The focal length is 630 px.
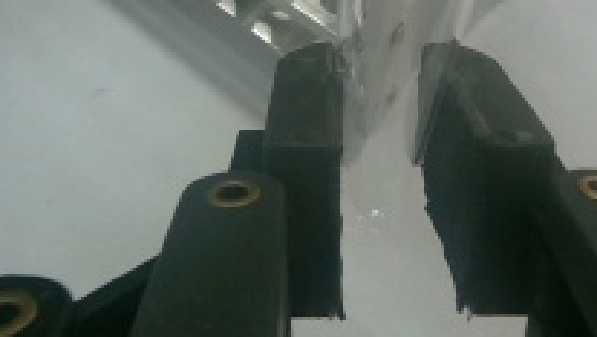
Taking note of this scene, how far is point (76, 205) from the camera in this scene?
0.672 feet

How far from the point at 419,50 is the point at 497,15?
0.160m

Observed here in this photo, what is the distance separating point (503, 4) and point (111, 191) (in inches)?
6.15

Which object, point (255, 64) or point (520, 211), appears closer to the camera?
point (520, 211)

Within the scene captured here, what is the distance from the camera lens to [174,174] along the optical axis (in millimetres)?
207

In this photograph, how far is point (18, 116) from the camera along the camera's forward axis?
22.5 cm

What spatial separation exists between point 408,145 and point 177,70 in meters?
0.147

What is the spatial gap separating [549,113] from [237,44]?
113 millimetres

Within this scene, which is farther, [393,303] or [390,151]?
[393,303]

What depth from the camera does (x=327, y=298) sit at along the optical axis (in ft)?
0.284

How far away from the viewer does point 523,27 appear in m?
0.223

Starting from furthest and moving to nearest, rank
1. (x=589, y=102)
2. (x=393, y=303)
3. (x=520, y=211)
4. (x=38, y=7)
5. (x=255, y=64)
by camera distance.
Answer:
(x=38, y=7)
(x=255, y=64)
(x=589, y=102)
(x=393, y=303)
(x=520, y=211)

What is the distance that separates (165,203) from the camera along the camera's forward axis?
202 mm

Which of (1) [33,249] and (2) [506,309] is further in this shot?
(1) [33,249]

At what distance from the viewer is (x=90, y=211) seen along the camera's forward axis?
20.3 centimetres

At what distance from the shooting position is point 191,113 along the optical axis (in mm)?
218

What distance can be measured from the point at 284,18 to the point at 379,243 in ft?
0.254

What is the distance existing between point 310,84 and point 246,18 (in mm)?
131

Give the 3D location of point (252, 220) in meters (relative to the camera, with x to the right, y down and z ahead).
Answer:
(-0.005, 0.006, 0.073)

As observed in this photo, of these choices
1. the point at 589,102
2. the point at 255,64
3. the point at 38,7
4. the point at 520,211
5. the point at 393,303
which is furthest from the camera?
the point at 38,7

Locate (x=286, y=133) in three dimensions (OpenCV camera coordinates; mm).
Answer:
(-1, -5, 83)

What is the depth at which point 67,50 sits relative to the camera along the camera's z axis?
23.8 cm

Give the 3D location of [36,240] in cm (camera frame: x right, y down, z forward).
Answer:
(-8.0, 2.2, 20.0)
